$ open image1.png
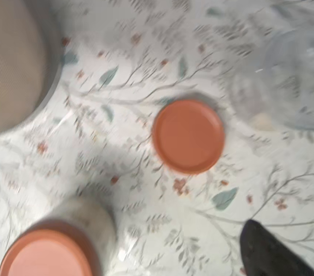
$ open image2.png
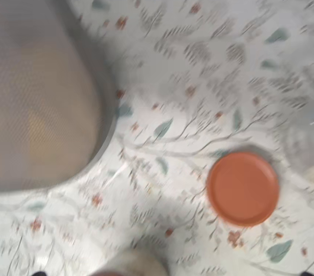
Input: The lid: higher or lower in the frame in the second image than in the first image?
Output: lower
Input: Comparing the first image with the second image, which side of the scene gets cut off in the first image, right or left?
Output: left
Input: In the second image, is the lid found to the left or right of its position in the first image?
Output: right
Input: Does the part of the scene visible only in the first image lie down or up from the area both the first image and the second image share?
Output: down
